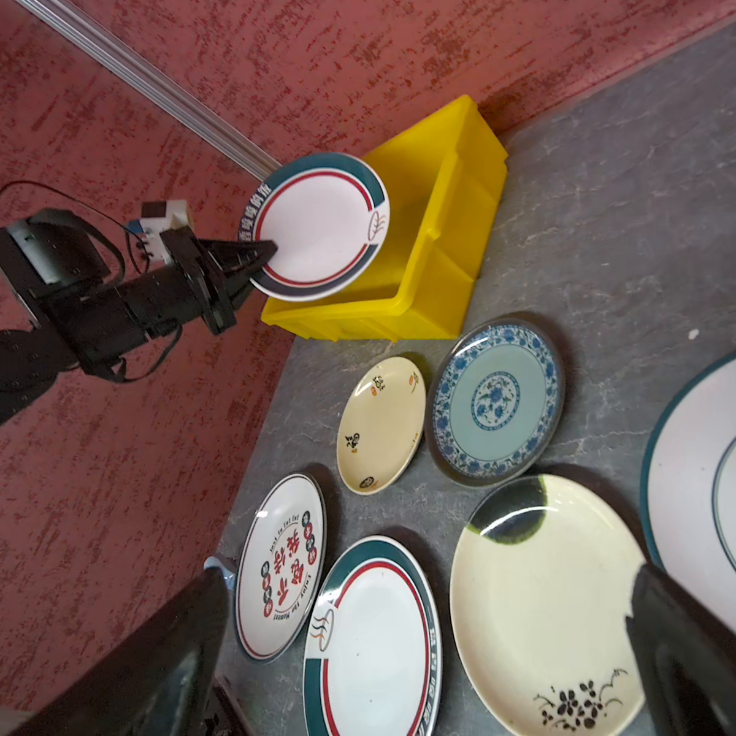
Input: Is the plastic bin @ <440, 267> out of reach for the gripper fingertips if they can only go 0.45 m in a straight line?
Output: no
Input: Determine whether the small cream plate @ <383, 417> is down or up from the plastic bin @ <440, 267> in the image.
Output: down
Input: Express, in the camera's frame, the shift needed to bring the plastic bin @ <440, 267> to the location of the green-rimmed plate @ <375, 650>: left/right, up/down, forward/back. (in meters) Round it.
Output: left 0.06; down 0.34; back 0.04
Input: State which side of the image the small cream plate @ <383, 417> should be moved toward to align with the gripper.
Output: right
